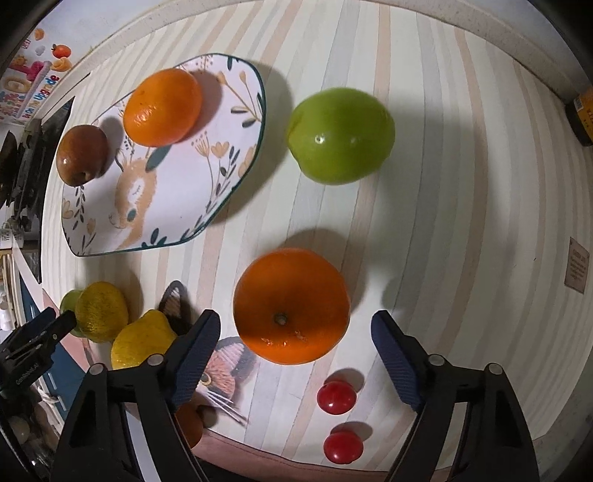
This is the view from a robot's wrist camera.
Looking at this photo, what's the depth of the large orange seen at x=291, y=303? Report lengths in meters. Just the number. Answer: 0.099
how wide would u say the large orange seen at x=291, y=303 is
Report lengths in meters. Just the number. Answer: 0.057
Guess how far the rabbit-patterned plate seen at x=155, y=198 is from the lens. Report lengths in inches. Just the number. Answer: 6.1
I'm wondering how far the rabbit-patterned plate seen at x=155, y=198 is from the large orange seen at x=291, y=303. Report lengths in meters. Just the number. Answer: 0.140
